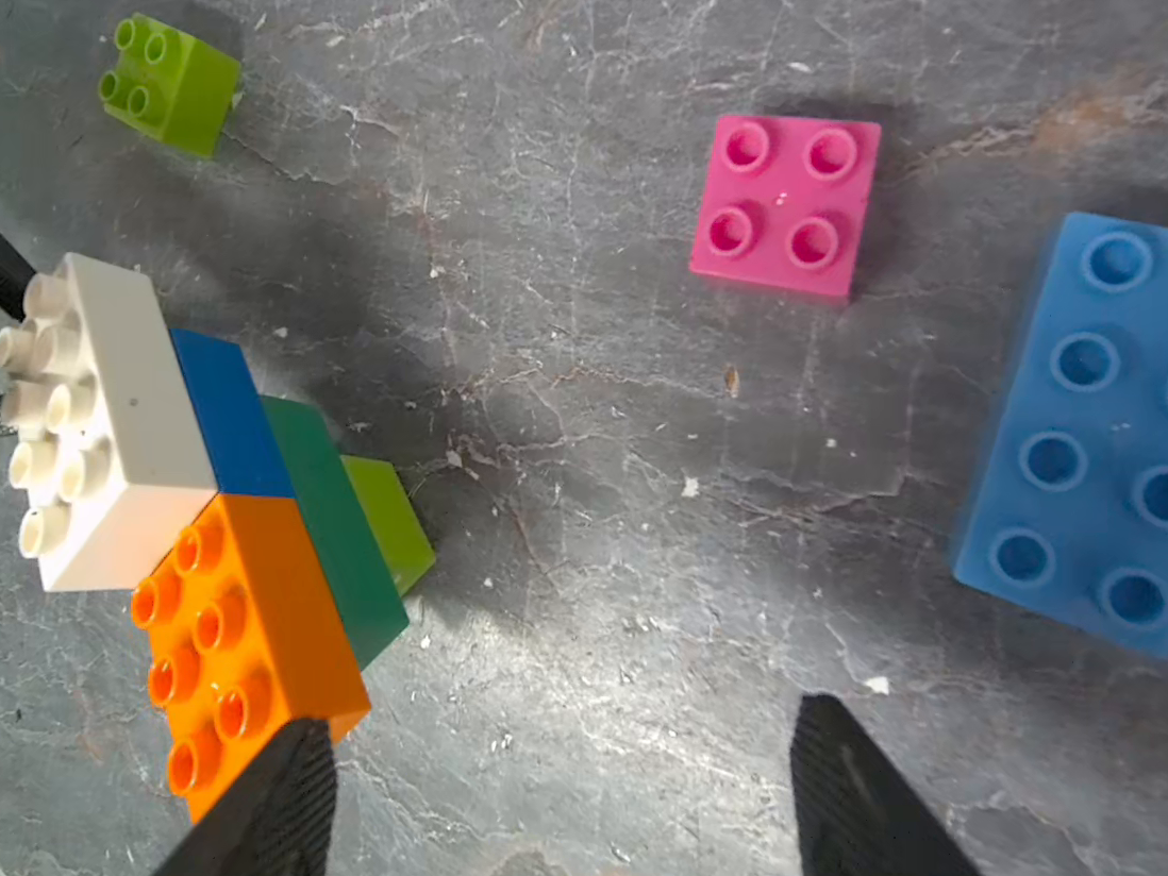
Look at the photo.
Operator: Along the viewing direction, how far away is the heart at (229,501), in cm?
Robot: Approximately 14.2 cm.
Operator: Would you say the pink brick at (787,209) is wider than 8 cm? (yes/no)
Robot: no
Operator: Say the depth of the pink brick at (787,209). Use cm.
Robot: About 14.3 cm.
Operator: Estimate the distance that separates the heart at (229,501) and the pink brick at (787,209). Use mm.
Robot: About 123 mm, straight-line.
